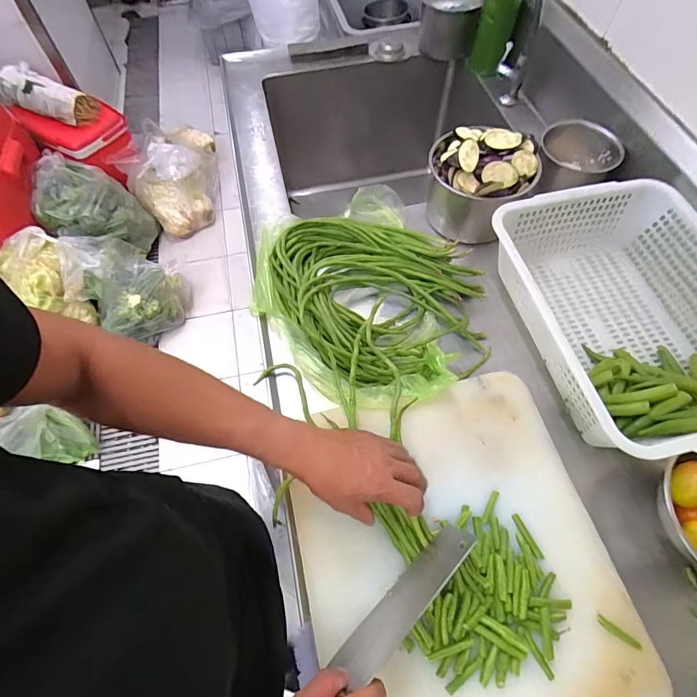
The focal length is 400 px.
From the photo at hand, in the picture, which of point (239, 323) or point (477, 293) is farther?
point (239, 323)

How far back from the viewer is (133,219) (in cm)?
161.8

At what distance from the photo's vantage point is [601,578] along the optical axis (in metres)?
0.452

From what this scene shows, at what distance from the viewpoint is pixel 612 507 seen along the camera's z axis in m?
0.559

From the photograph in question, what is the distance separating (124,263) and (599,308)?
148.4cm

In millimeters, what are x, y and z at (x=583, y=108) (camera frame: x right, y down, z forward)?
(470, -481, 804)

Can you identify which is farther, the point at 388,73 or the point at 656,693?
the point at 388,73

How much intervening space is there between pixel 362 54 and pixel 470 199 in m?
0.632

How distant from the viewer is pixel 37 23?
1.580m

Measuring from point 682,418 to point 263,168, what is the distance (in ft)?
2.631

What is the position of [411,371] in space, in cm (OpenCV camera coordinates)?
(8.9, 3.2, 56.2)

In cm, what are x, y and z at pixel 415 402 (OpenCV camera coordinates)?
(9.1, 7.3, 54.4)

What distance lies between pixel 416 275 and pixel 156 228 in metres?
1.483

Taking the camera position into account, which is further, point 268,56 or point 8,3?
point 8,3

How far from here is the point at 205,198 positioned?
178.8 centimetres

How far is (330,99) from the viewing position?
43.16 inches

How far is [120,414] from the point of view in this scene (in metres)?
0.353

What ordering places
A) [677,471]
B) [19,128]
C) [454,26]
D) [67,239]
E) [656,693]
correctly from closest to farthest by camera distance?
[656,693] < [677,471] < [454,26] < [67,239] < [19,128]

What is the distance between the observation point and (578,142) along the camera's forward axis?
2.475ft

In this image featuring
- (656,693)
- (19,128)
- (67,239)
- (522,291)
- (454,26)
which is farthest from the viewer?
(19,128)

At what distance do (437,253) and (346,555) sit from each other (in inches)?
18.47

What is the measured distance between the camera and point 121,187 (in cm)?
164.2

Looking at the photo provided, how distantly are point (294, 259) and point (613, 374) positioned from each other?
49.5cm
